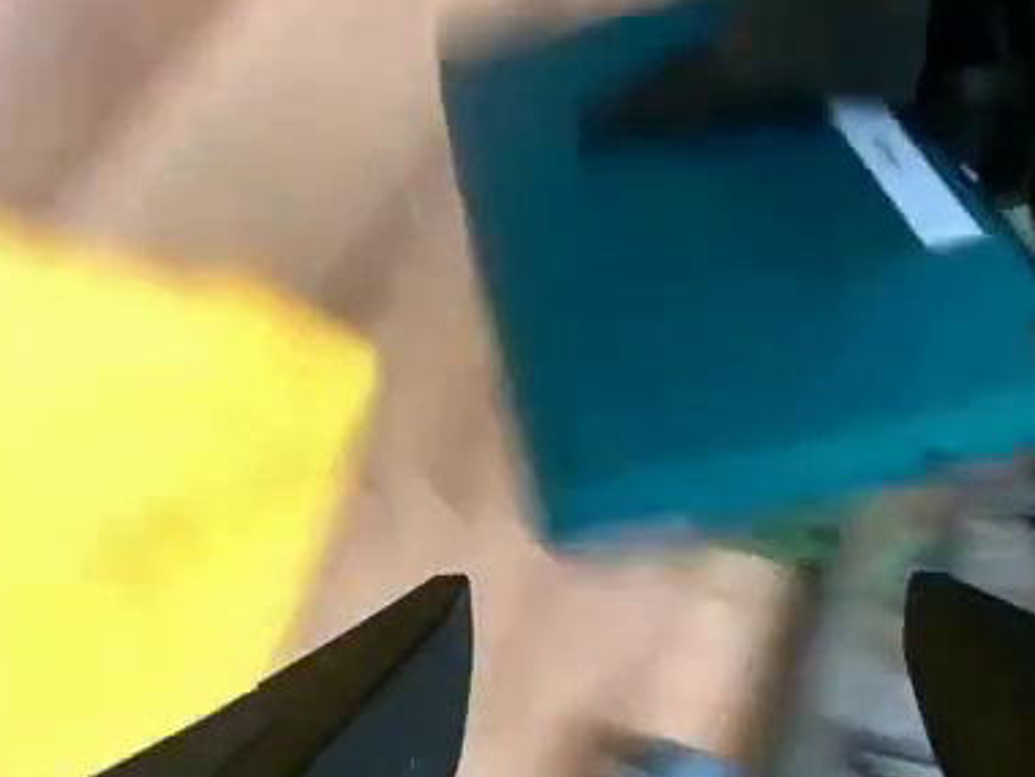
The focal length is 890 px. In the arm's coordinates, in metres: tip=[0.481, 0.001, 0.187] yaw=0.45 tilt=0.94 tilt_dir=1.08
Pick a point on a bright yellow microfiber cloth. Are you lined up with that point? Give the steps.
Bright yellow microfiber cloth: pixel (55, 421)
Where the gripper would land if it went straight down: (130, 601)
Error right in the picture ≈ -0.023 m
Error up in the picture ≈ 0.045 m
Picture right, in the arm's axes = (cos(yaw), sin(yaw)) = (cos(0.45), sin(0.45)) = (0.900, 0.435)
Picture up, in the arm's axes = (-sin(yaw), cos(yaw)) = (-0.435, 0.900)
Move = error right × picture right + error up × picture up = -0.023 × (0.900, 0.435) + 0.045 × (-0.435, 0.900) = (-0.040, 0.030) m
Target = tip + move = (0.481, 0.001) + (-0.040, 0.030) = (0.441, 0.031) m
Length of the move = √((-0.040)² + 0.030²) = 0.050 m
Lined up (within 0.02 m)? 0.050 ≥ 0.02, so no
